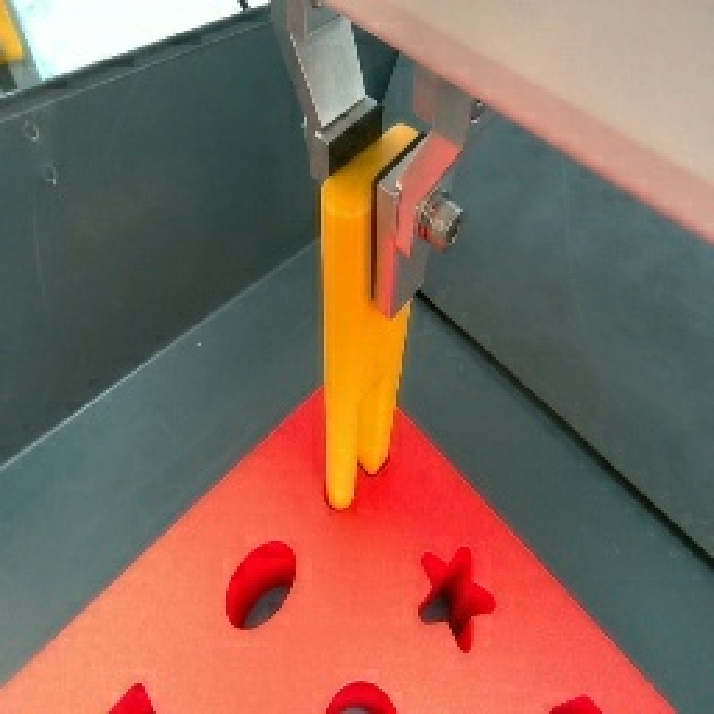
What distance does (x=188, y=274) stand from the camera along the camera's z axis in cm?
34.0

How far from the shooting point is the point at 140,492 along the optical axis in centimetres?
28.4

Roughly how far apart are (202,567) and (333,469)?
7.5 centimetres

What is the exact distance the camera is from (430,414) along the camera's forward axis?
0.325m

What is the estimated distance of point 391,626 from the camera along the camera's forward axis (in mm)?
203

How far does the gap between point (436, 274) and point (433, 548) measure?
0.659 ft

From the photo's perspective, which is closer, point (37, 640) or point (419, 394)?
point (37, 640)

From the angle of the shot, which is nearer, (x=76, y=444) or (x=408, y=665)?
(x=408, y=665)

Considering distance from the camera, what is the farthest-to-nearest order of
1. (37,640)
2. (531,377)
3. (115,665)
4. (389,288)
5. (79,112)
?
(531,377) → (79,112) → (37,640) → (115,665) → (389,288)

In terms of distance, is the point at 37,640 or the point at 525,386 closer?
the point at 37,640

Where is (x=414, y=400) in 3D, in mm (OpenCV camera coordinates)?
(49, 25, 330)

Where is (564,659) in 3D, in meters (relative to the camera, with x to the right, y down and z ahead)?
(0.100, 0.105, 0.199)

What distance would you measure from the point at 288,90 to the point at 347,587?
0.282 metres

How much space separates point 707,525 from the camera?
27.0 centimetres

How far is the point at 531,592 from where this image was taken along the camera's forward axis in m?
0.213

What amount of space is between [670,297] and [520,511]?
0.144 metres

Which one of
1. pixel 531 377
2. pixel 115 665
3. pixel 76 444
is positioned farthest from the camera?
pixel 531 377

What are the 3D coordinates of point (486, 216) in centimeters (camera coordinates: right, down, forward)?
(11.1, -8.5, 35.0)

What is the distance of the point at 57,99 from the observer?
0.253 meters

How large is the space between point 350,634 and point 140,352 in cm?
23.0

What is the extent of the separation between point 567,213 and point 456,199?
8.8 cm

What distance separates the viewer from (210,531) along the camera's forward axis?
0.222 meters

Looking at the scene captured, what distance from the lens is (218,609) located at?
0.204 meters
